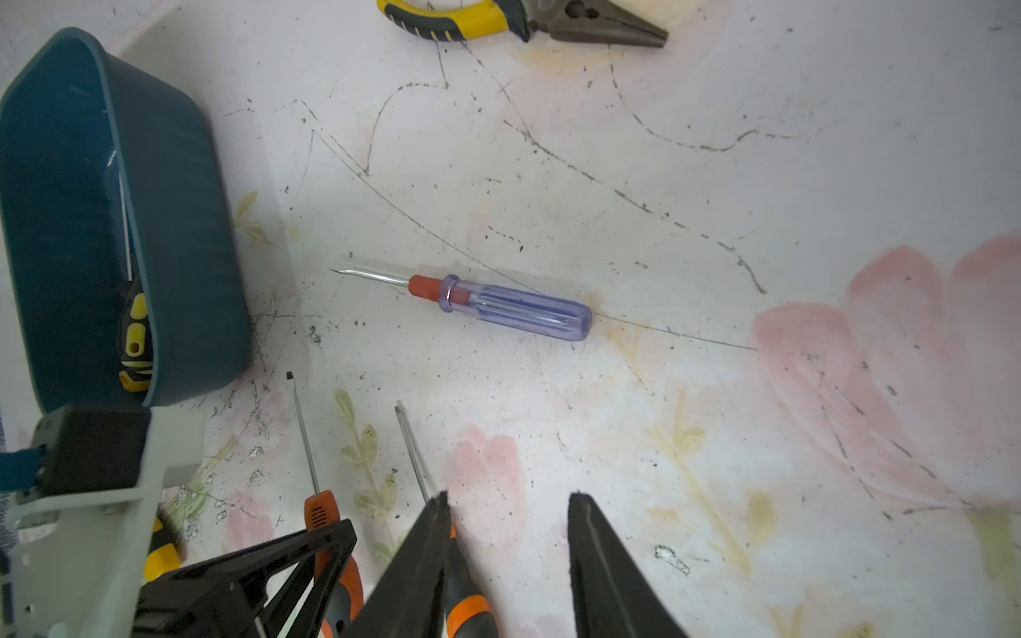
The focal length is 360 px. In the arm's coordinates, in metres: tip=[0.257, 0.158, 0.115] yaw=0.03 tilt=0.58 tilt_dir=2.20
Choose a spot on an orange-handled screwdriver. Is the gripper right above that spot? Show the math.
Orange-handled screwdriver: pixel (345, 603)
Spot straight below the gripper: (574, 414)
Offset right in the image ≈ -0.128 m
Offset up in the image ≈ -0.109 m
Image right, in the arm's axes = (cos(yaw), sin(yaw)) = (cos(0.03), sin(0.03)) = (1.000, 0.030)
Image up, in the arm's axes = (-sin(yaw), cos(yaw)) = (-0.030, 1.000)
Move = offset right × image right + offset up × image up = -0.128 × (1.000, 0.030) + (-0.109) × (-0.030, 1.000) = (-0.125, -0.113) m
Target = tip + move = (0.257, 0.158) + (-0.125, -0.113) = (0.132, 0.045) m
Distance to move = √((-0.125)² + (-0.113)²) = 0.169 m
Lined up (within 0.02 m)? 0.169 ≥ 0.02, so no
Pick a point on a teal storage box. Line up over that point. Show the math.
Teal storage box: pixel (125, 147)
Spot straight below the gripper: (574, 414)
Offset right in the image ≈ -0.256 m
Offset up in the image ≈ 0.142 m
Image right, in the arm's axes = (cos(yaw), sin(yaw)) = (cos(0.03), sin(0.03)) = (1.000, 0.030)
Image up, in the arm's axes = (-sin(yaw), cos(yaw)) = (-0.030, 1.000)
Move = offset right × image right + offset up × image up = -0.256 × (1.000, 0.030) + 0.142 × (-0.030, 1.000) = (-0.260, 0.134) m
Target = tip + move = (0.257, 0.158) + (-0.260, 0.134) = (-0.003, 0.292) m
Distance to move = √((-0.260)² + 0.134²) = 0.292 m
Already lined up (within 0.02 m)? 0.292 ≥ 0.02, so no
